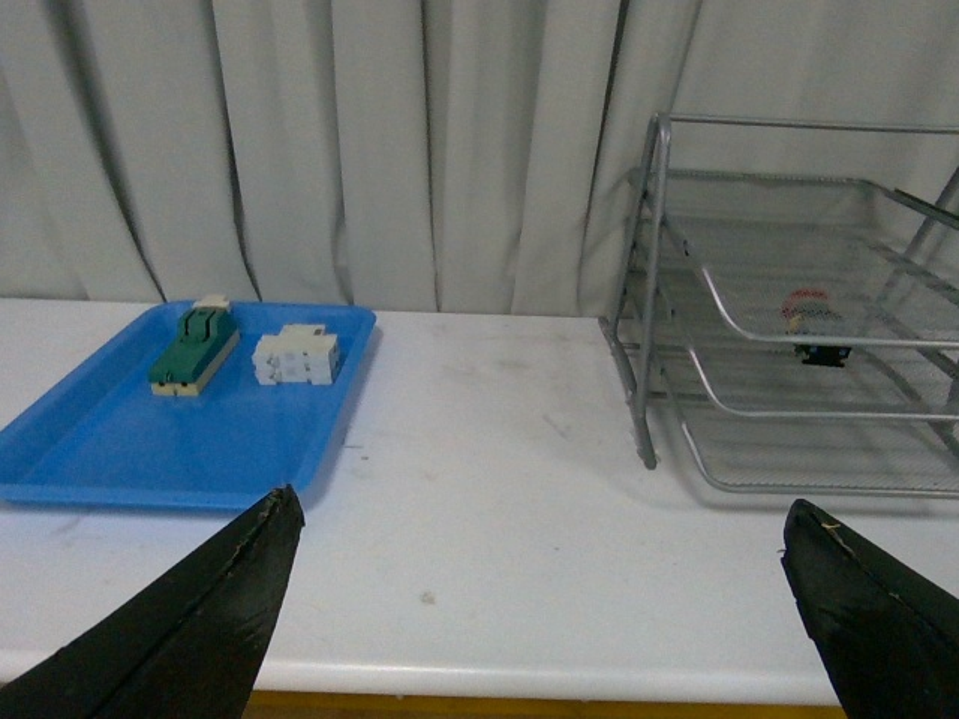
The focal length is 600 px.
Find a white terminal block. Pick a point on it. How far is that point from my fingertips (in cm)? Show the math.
Where the fingertips would meet: at (531, 494), depth ≈ 10.2 cm
White terminal block: at (301, 352), depth ≈ 59.0 cm
Ahead = object depth − fingertip depth = 59.0 − 10.2 = 48.8 cm
Right of the fingertips ≈ -18.4 cm
Down from the fingertips ≈ -3.7 cm
Straight-line distance = √(ahead² + right² + down²) = √(48.8² + (-18.4)² + (-3.7)²) = 52.3 cm
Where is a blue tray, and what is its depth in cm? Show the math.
Position in the image: (101, 442)
Opposite edges: (33, 405), (343, 405)
Apparent size = 343 − 33 = 310 px
Actual size ≈ 26.5 cm
Distance from the camera = focal length × actual size / apparent size = 600 × 26.5 / 310 = 51.3 cm
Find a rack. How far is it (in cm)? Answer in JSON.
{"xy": [854, 397], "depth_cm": 58.7}
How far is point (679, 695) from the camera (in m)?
0.346
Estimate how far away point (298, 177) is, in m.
0.640
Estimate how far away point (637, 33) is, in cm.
55.8
